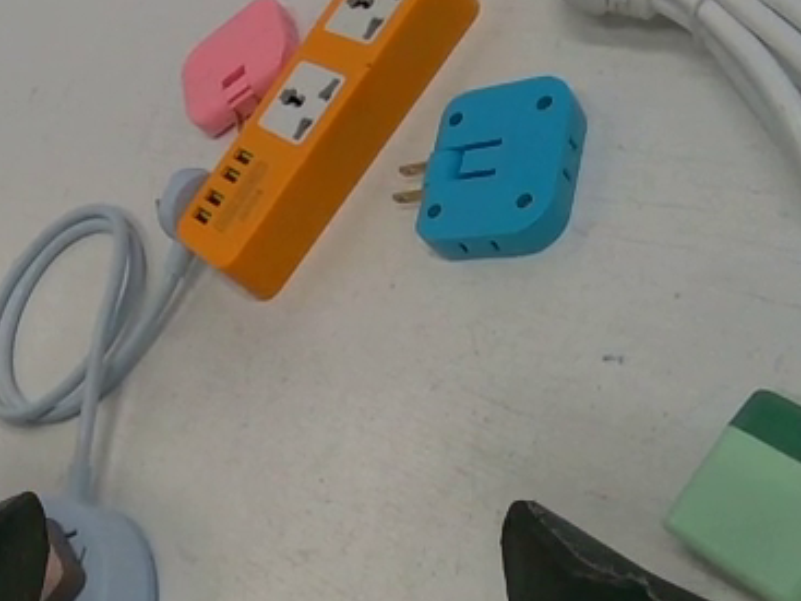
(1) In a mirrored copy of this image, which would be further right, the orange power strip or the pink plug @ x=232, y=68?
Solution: the pink plug
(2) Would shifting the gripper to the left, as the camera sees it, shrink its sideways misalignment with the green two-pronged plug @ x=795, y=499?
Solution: no
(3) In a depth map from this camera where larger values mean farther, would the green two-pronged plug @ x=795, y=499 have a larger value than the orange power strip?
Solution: no
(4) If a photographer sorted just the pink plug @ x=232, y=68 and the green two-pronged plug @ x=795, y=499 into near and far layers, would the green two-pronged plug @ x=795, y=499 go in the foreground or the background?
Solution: the foreground
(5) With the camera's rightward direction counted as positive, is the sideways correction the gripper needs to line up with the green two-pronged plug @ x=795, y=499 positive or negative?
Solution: positive
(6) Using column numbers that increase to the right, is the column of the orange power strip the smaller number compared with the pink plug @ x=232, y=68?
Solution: no
